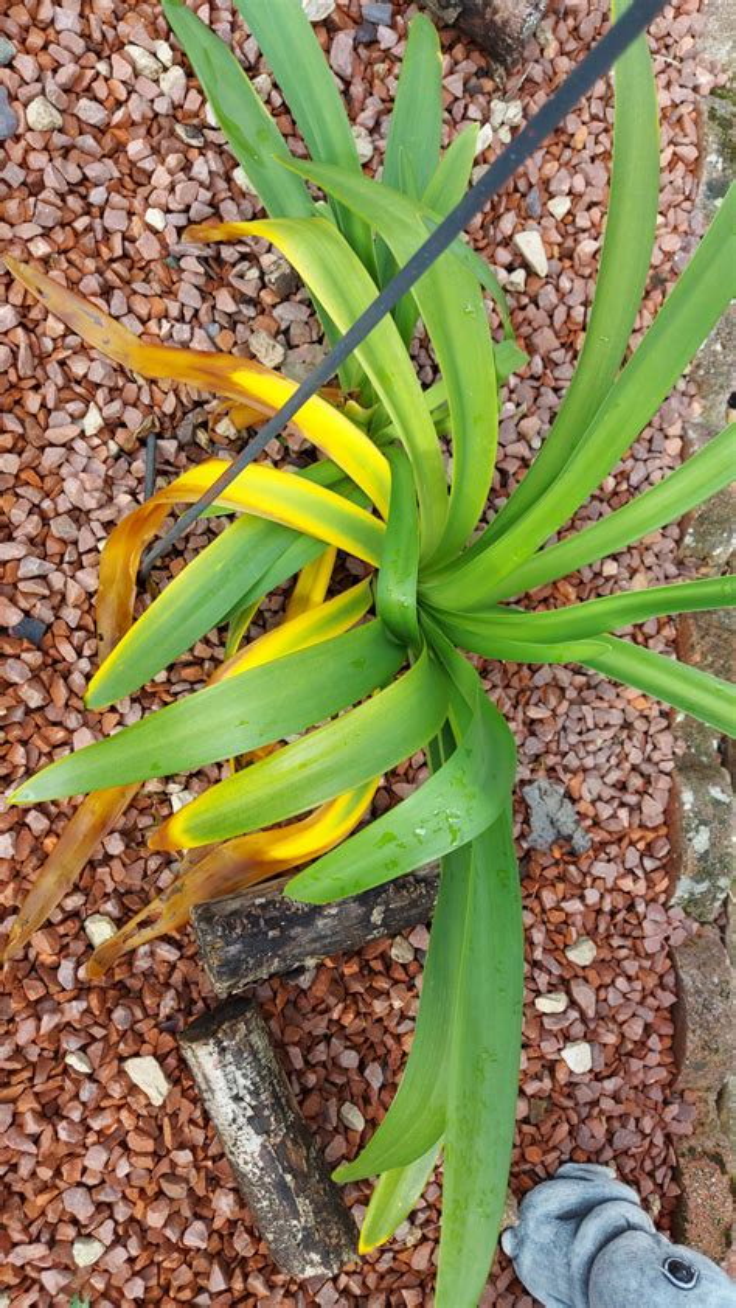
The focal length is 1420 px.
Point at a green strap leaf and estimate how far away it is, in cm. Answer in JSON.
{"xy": [447, 340], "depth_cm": 80.0}
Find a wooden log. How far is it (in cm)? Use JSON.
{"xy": [269, 1142], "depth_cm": 90.4}
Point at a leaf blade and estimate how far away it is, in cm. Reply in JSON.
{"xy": [483, 1071], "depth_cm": 77.6}
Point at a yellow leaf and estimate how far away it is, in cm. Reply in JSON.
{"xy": [236, 872], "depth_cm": 89.1}
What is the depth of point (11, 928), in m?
0.914
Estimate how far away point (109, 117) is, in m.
0.956
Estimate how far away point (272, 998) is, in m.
0.978
